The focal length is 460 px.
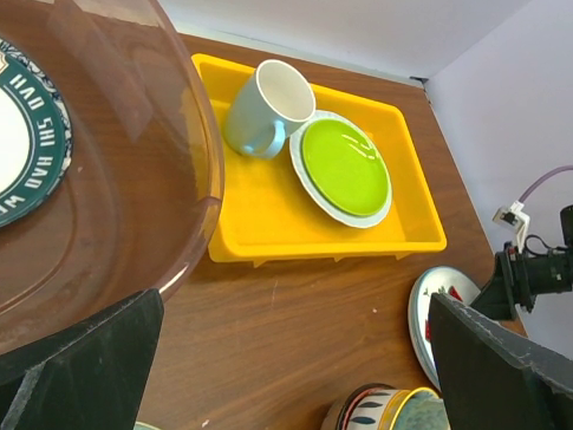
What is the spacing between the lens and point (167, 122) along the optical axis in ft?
1.332

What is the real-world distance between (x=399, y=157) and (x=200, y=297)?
0.408 m

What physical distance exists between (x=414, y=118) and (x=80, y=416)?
87.3 centimetres

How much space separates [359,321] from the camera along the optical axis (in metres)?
0.592

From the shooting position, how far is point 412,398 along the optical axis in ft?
1.396

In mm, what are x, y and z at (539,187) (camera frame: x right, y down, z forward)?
(480, -53, 840)

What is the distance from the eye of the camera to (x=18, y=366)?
0.087 m

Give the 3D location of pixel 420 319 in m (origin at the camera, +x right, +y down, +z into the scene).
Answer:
(0.185, 0.145, 0.624)

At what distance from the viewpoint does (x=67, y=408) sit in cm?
9.4

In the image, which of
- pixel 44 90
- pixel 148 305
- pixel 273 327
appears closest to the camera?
pixel 148 305

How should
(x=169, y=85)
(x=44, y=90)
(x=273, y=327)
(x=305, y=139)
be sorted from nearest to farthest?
(x=169, y=85) → (x=44, y=90) → (x=273, y=327) → (x=305, y=139)

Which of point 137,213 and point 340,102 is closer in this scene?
point 137,213

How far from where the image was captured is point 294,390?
498 mm

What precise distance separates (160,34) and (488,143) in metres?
0.741

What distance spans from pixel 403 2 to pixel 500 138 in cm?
34.2

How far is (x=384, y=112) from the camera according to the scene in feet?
2.385

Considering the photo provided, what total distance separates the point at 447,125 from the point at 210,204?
0.791 metres

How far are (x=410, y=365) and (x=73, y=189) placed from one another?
46.4cm

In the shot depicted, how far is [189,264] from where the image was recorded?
30.8cm

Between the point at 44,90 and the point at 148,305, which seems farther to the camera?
the point at 44,90

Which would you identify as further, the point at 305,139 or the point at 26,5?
the point at 305,139

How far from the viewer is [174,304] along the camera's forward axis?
463 millimetres

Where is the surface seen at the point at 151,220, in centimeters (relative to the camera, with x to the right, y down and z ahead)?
(-13.9, 0.6, 48.6)
